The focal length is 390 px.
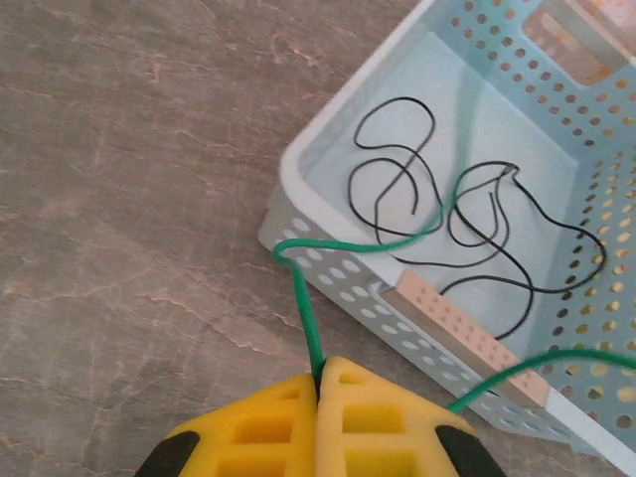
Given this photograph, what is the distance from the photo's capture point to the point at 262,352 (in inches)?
8.07

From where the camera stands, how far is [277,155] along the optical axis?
249 millimetres

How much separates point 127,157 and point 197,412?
139 mm

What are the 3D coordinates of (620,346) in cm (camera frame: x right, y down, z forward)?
(16.9, 5.9, 21.3)

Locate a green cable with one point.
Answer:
(306, 308)

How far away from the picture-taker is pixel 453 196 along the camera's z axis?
287 mm

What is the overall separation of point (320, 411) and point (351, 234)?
0.088 m

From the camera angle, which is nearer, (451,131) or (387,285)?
(387,285)

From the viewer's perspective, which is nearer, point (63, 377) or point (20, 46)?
point (63, 377)

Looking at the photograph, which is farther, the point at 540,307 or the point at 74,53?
the point at 540,307

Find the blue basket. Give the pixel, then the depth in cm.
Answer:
[343, 104], 17.0 cm

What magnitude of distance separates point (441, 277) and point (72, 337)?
21.3cm

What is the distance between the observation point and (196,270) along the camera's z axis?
8.14 inches

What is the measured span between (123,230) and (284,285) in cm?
9.0

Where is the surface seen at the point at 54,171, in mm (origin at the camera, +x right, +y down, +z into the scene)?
(-132, -35, 197)

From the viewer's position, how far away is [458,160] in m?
0.304

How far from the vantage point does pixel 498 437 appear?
239 mm

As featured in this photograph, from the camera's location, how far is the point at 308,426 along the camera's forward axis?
0.216 ft

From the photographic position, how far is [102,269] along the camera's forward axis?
190 millimetres
